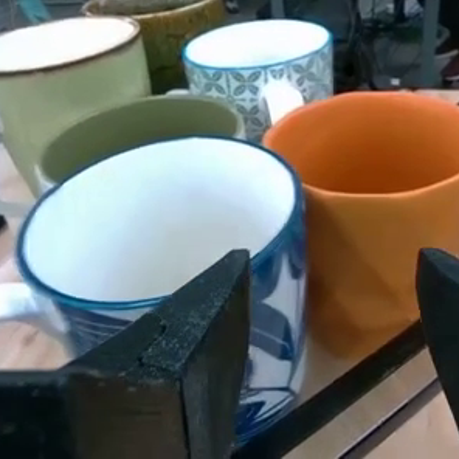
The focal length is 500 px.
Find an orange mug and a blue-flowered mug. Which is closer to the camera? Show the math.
Orange mug: at (385, 149), depth ~ 23.9 cm
Blue-flowered mug: at (250, 56), depth ~ 27.0 cm
Compare the depths: 23.9 < 27.0
Closer: orange mug
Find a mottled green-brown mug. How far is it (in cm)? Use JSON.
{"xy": [179, 24], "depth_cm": 33.1}
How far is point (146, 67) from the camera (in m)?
0.302
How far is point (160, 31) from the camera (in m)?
0.327
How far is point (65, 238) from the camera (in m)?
0.162
